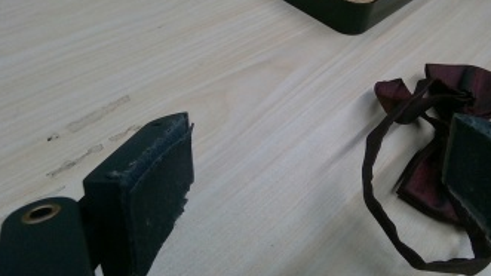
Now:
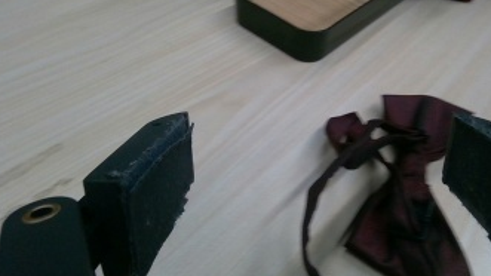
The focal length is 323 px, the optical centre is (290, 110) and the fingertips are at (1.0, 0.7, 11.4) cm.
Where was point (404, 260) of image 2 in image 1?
[454, 206]
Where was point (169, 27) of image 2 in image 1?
out of view
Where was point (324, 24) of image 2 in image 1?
[365, 1]
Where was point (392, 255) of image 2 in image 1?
[443, 201]
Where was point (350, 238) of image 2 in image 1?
[402, 186]
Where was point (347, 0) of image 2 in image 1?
out of view
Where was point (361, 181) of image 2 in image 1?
[409, 139]
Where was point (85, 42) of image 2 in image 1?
[140, 9]
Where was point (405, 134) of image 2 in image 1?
[454, 94]
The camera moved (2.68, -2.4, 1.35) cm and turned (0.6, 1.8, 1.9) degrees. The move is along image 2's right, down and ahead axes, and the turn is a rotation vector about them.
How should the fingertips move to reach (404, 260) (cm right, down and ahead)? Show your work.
Same point in image 1: (454, 206)
Lens distortion: small
Corrected for the turn = (454, 206) rotated by (-0.6, -1.8, -1.9) degrees = (445, 203)
Parallax in y = 203 - 260 = -57 px
Pixels from centre = 203 - 110 = 93 px
Depth = (focal length · move down - pixels from centre · move ahead) / parallax = (323 · (-2.4) - 93 · 1.35) / (-57) = (-775.2 - 125.55) / (-57) = -900.75 / (-57) = 15.8 cm
Right of the camera = (x - centre x) · depth / focal length = (404 - 290) · 15.8 / 323 = 5.6 cm
Down from the camera = (y - centre y) · depth / focal length = (260 - 110) · 15.8 / 323 = 7.3 cm
Offset = (right, down, depth) - fingertips = (5.6, 7.3, 15.8) - (1.0, 0.7, 11.4) = (4.6, 6.6, 4.4) cm
Between the fingers? no
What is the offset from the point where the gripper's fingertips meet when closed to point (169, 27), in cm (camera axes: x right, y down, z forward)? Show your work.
Same point in image 1: out of view, so can't triangulate
Depth by eye ≈ 28.1 cm
Right of the camera = (x - centre x) · depth / focal length = (169 - 290) · 28.1 / 323 = -10.5 cm
Down from the camera = (y - centre y) · depth / focal length = (27 - 110) · 28.1 / 323 = -7.2 cm
Offset = (right, down, depth) - fingertips = (-10.5, -7.2, 28.1) - (1.0, 0.7, 11.4) = (-11.5, -7.9, 16.7) cm
Between the fingers? no
